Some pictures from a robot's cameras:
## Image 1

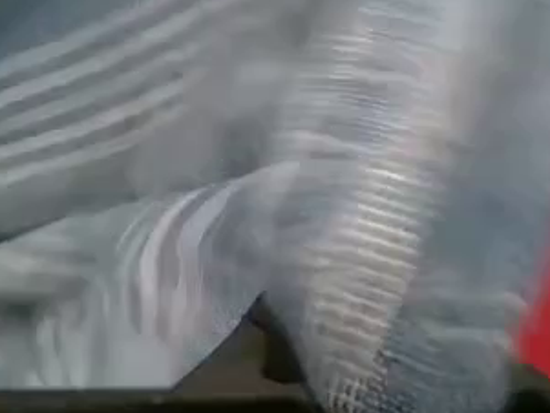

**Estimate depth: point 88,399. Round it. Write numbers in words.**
four centimetres

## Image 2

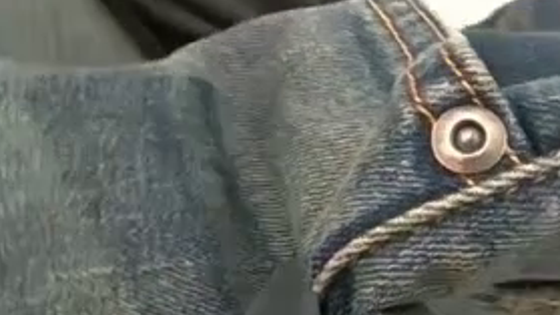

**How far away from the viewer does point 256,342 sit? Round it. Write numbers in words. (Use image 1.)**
seven centimetres

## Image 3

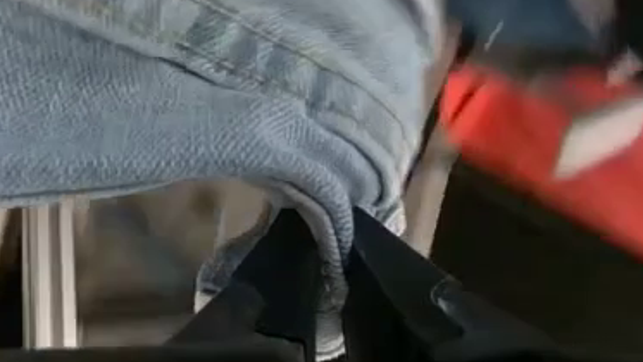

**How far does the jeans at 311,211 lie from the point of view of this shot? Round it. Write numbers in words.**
ten centimetres

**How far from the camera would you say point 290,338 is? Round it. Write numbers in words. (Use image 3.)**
six centimetres

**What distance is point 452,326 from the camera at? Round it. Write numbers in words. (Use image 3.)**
six centimetres

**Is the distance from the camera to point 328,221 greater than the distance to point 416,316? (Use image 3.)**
yes

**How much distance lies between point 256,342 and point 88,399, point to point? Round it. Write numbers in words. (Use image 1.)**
three centimetres

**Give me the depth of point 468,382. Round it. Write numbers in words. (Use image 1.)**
six centimetres

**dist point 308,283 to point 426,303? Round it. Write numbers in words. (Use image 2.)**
two centimetres

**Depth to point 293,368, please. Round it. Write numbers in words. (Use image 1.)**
six centimetres

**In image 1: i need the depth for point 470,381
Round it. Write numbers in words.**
six centimetres

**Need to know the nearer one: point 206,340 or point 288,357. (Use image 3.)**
point 288,357

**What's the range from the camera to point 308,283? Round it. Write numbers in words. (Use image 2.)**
nine centimetres

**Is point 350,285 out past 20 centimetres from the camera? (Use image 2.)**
no

